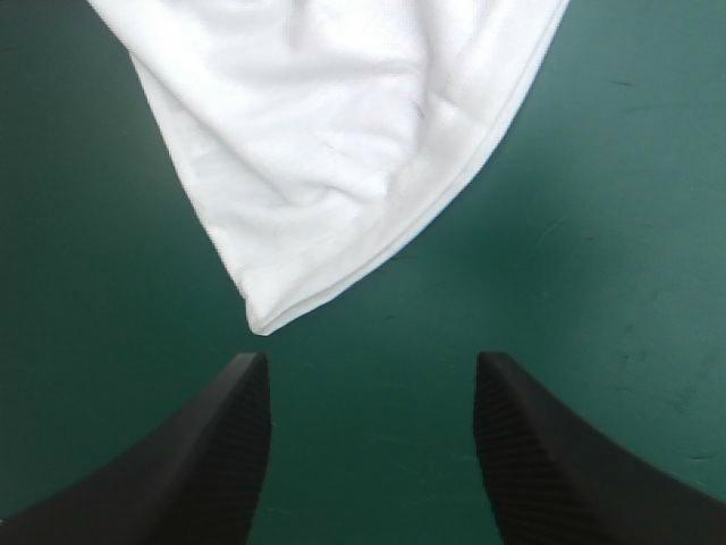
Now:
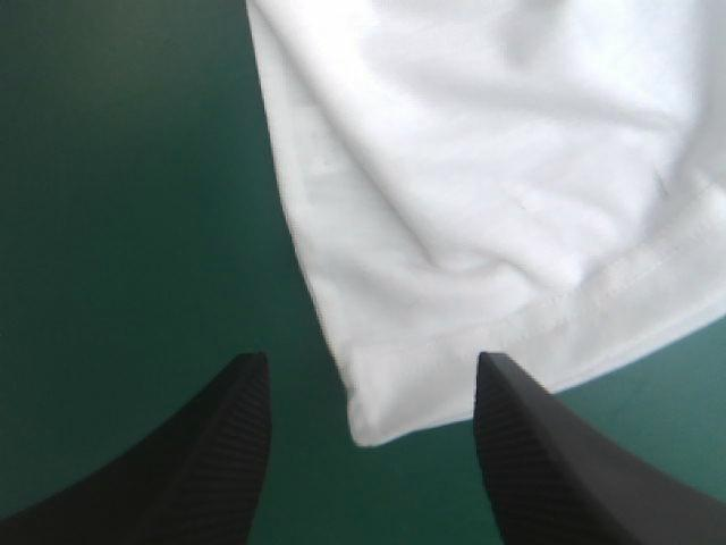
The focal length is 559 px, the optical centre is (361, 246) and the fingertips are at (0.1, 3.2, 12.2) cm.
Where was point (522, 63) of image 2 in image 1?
[296, 47]
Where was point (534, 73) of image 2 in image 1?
[303, 52]
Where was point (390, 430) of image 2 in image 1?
[276, 320]
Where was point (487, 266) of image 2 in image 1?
[321, 194]
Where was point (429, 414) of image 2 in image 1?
[301, 306]
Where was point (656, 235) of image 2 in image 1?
[422, 145]
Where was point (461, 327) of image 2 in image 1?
[316, 242]
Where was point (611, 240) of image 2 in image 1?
[398, 156]
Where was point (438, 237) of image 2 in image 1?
[277, 179]
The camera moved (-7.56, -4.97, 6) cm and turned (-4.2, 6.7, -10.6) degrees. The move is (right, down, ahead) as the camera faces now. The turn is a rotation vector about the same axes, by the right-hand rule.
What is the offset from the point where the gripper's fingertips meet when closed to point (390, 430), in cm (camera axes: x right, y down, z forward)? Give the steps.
In image 1: (276, 320)
Lens distortion: small
Corrected for the turn = (276, 320) rotated by (4.2, -6.7, 10.6) degrees = (200, 257)
Disparity in x = 200 - 390 = -190 px
Pixels from centre = 200 - 361 = -161 px
Depth = (focal length * move right - pixels from centre * move ahead) / disparity = (559 * (-7.56) - (-161) * 6) / (-190) = (-4226.04 - (-966)) / (-190) = -3260.04 / (-190) = 17.2 cm
Right of the camera = (x - centre x) * depth / focal length = (390 - 361) * 17.2 / 559 = 0.9 cm
Down from the camera = (y - centre y) * depth / focal length = (430 - 246) * 17.2 / 559 = 5.7 cm
From the fingertips = (right, down, depth) - fingertips = (0.9, 5.7, 17.2) - (0.1, 3.2, 12.2) = (0.8, 2.5, 5.0) cm
Between the fingers? no
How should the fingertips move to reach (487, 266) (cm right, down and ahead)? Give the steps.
In image 1: (321, 194)
Lens distortion: small
Corrected for the turn = (321, 194) rotated by (4.2, -6.7, 10.6) degrees = (268, 139)
Disparity in x = 268 - 487 = -219 px
Pixels from centre = 268 - 361 = -93 px
Depth = (focal length * move right - pixels from centre * move ahead) / disparity = (559 * (-7.56) - (-93) * 6) / (-219) = (-4226.04 - (-558)) / (-219) = -3668.04 / (-219) = 16.7 cm
Right of the camera = (x - centre x) * depth / focal length = (487 - 361) * 16.7 / 559 = 3.8 cm
Down from the camera = (y - centre y) * depth / focal length = (266 - 246) * 16.7 / 559 = 0.6 cm
From the fingertips = (right, down, depth) - fingertips = (3.8, 0.6, 16.7) - (0.1, 3.2, 12.2) = (3.7, -2.6, 4.5) cm
Between the fingers? no
